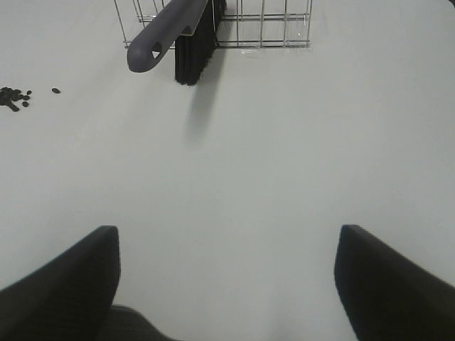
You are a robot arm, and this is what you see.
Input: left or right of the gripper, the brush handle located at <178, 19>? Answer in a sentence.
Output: The brush handle located at <178, 19> is positioned to the gripper's left.
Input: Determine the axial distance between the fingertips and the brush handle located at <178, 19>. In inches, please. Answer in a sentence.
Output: For the fingertips to be even with the brush handle located at <178, 19>, the arm must advance 13.3 inches.
